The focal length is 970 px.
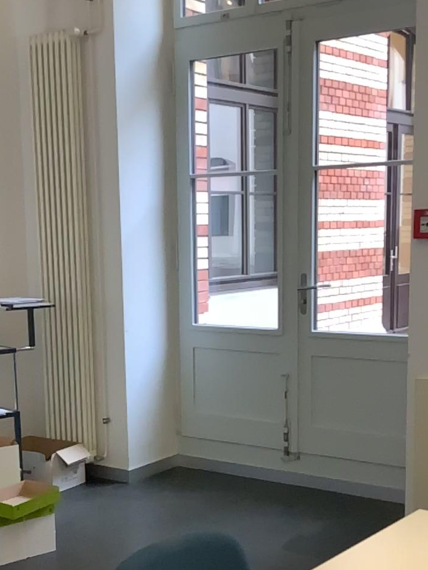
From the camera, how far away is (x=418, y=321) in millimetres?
4386

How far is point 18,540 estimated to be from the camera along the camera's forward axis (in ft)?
14.2

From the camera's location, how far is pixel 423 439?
11.4ft

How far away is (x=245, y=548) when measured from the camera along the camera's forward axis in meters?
4.59
